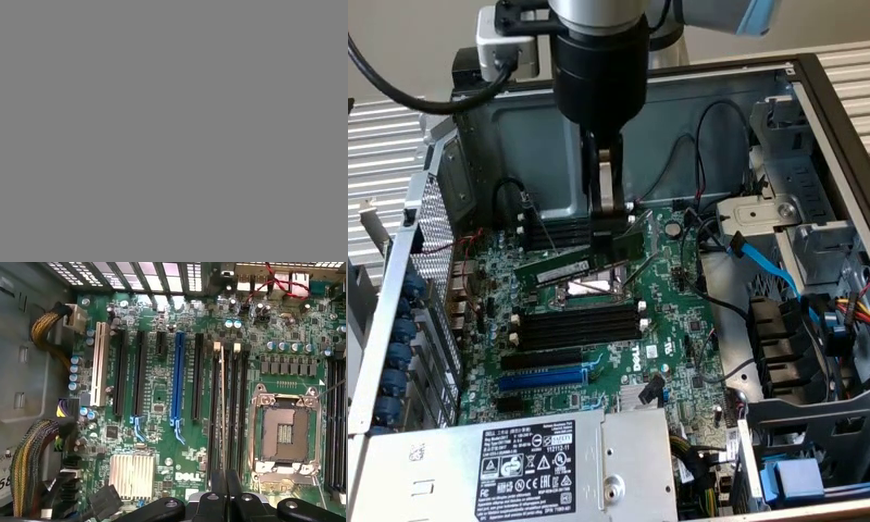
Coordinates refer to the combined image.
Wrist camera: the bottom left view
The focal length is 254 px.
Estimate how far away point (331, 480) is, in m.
0.263
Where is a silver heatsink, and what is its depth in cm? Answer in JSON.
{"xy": [131, 475], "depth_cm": 25.7}
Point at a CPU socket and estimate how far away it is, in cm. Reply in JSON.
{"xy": [285, 430], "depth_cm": 26.7}
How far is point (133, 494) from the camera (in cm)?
25.7
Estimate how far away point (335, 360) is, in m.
0.261
